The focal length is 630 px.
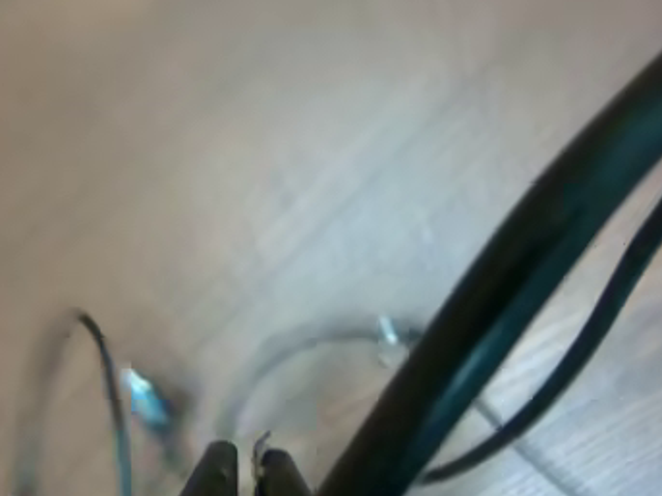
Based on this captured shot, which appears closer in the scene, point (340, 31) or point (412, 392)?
point (412, 392)

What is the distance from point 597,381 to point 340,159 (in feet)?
0.651

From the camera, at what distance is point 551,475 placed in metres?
0.365

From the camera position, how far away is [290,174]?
407 mm

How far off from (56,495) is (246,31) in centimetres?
33.1

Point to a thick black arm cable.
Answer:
(564, 213)

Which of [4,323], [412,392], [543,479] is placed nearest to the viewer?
[412,392]

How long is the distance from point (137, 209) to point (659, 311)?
0.322 metres

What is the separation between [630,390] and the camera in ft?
1.216

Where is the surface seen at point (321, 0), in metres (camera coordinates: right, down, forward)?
(-0.008, -0.167, 0.427)

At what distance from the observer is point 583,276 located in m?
0.383

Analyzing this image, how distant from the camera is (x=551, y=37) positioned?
0.410 m

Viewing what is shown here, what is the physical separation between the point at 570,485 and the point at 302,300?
18.3cm

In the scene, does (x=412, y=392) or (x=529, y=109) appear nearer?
(x=412, y=392)

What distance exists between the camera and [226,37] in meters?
0.428

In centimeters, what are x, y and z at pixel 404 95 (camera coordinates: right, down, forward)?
(4.5, -9.8, 41.1)

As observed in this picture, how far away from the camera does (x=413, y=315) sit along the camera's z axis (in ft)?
1.265

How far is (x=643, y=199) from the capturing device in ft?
1.272
